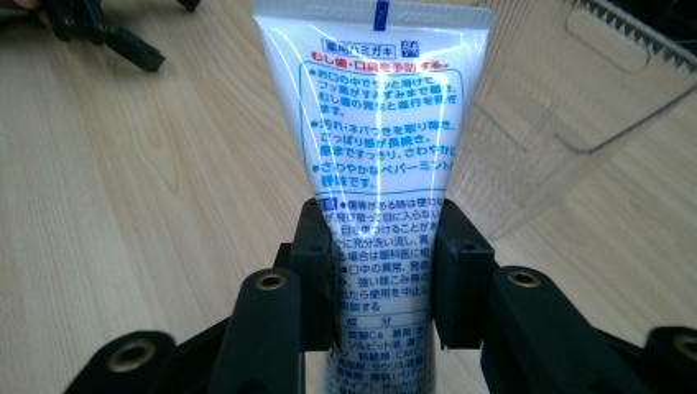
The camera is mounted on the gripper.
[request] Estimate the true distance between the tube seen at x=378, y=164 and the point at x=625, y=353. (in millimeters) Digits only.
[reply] 57
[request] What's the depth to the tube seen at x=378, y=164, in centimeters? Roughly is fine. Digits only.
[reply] 8
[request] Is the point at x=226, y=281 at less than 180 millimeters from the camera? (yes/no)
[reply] No
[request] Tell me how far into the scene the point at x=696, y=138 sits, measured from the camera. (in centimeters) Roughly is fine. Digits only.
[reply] 31
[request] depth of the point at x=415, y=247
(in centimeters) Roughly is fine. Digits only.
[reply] 8
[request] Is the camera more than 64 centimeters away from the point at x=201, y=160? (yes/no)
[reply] No
